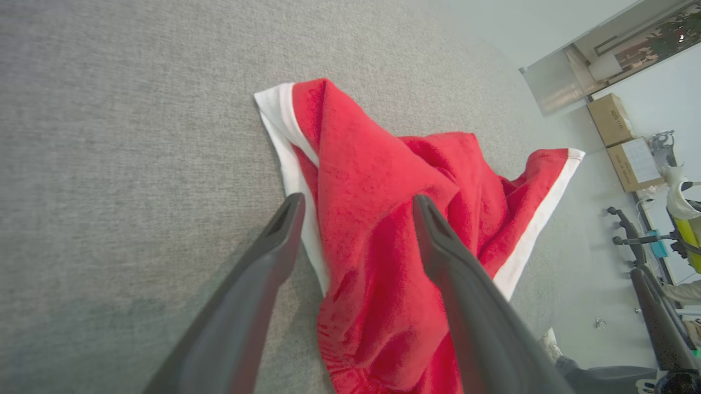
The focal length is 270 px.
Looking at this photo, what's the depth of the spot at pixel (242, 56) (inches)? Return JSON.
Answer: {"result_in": 6.1}
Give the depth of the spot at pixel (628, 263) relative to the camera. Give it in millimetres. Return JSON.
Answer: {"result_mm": 2067}
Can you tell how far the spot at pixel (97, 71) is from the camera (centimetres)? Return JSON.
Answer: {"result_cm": 11.1}
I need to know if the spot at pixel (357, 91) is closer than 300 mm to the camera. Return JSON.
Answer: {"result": true}
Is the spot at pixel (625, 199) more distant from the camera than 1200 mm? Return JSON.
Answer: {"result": true}
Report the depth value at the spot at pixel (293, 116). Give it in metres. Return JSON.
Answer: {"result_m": 0.138}
